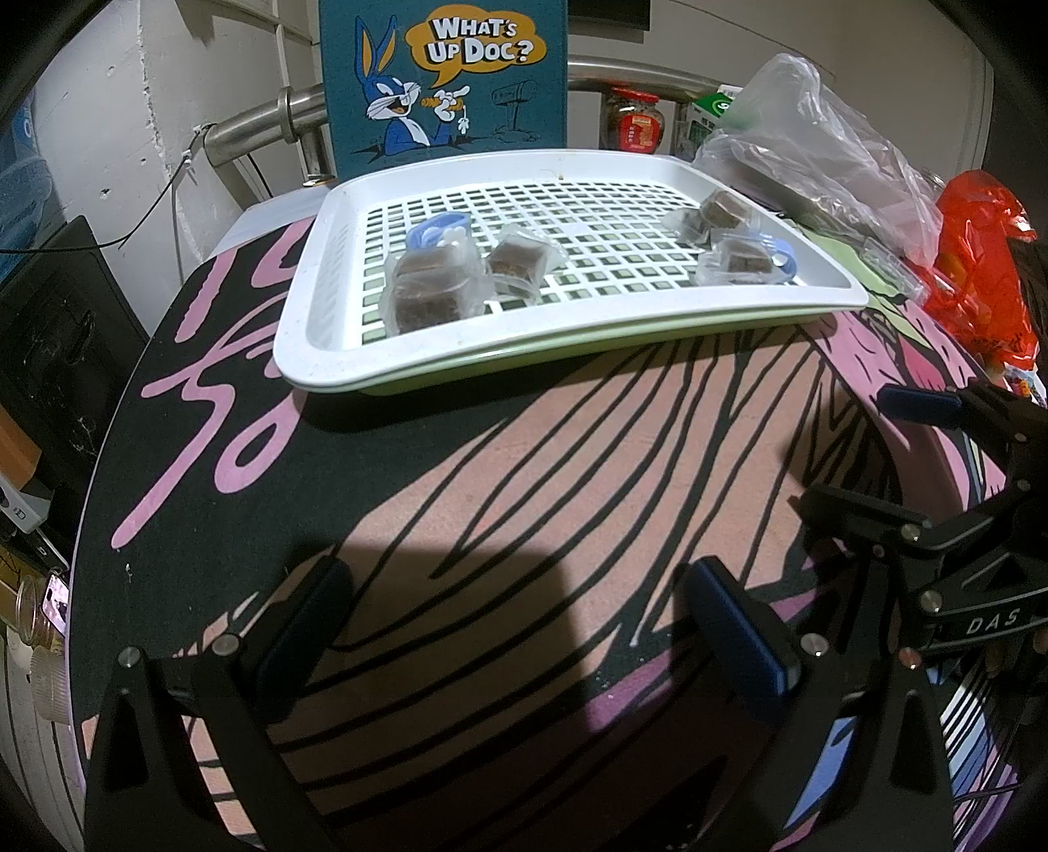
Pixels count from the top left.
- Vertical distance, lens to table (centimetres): 12
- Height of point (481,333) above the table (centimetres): 4
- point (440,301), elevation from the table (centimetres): 4
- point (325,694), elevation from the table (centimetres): 0
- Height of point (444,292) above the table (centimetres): 4
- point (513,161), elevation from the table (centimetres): 3
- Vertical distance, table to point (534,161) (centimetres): 3
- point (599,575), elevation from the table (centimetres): 0
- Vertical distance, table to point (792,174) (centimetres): 5
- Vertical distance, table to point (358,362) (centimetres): 4
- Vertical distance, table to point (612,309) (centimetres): 4
